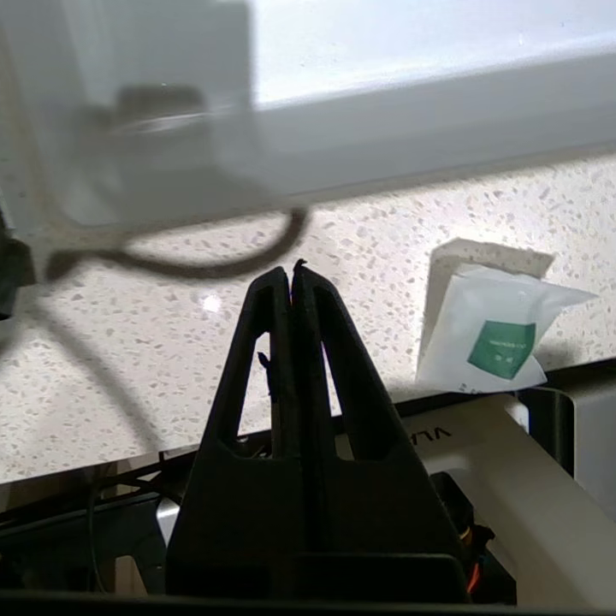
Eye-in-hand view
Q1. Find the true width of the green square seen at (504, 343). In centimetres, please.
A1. About 2.4 centimetres.

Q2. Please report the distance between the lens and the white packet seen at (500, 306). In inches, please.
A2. It's roughly 10.1 inches from the lens.

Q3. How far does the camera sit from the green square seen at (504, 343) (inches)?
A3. Its depth is about 10.0 inches.

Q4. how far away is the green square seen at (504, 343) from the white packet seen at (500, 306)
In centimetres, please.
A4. Around 1.7 centimetres.

